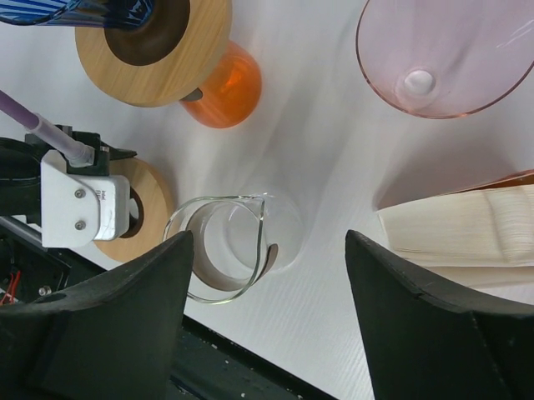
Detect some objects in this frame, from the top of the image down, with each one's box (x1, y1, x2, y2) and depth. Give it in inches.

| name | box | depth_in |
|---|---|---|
| pink glass | [356, 0, 534, 118] | 12.1 |
| round wooden stand | [75, 0, 232, 107] | 8.6 |
| orange glass bottle | [180, 41, 262, 128] | 12.1 |
| round wooden stand | [95, 158, 174, 262] | 13.7 |
| clear glass beaker | [164, 193, 305, 304] | 13.9 |

